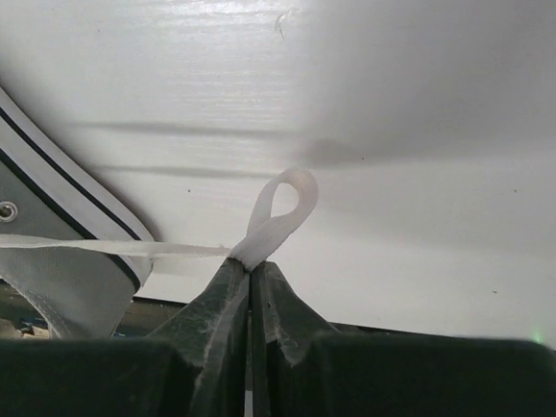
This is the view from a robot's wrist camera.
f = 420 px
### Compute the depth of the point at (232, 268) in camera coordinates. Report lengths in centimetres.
Close to 12.8 cm.

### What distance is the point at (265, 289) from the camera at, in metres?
Around 0.109 m.

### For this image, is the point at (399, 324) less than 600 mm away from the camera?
yes

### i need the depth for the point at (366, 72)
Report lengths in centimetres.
Approximately 14.0 cm.

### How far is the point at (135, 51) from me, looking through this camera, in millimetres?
151 mm from the camera.

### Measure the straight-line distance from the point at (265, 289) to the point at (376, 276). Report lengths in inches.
~4.9 in

